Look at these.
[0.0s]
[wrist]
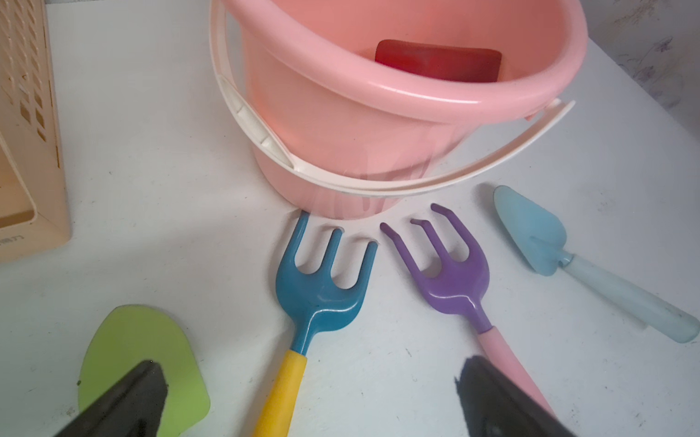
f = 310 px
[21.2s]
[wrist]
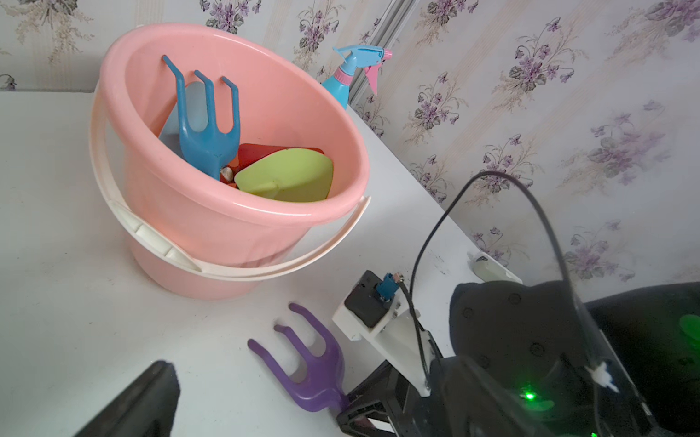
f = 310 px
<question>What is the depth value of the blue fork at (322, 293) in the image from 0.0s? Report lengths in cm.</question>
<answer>24.2</answer>
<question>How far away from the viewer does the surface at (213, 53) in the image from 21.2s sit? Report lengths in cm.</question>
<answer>27.6</answer>
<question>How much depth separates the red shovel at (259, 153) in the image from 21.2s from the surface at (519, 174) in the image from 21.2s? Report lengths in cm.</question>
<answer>41.8</answer>
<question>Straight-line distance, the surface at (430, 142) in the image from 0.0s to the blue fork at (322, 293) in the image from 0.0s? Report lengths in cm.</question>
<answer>13.3</answer>
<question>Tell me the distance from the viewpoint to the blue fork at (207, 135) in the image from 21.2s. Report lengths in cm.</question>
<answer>27.1</answer>
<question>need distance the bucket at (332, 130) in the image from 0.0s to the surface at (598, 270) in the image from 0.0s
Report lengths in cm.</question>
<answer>31.2</answer>
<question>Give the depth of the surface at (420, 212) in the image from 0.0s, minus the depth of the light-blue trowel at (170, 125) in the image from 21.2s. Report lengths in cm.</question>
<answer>6.5</answer>
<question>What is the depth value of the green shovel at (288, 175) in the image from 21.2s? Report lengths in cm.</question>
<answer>30.5</answer>
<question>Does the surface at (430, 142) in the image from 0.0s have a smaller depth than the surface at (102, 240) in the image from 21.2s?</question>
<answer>yes</answer>
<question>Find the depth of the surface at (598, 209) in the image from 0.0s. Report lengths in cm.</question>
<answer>40.2</answer>
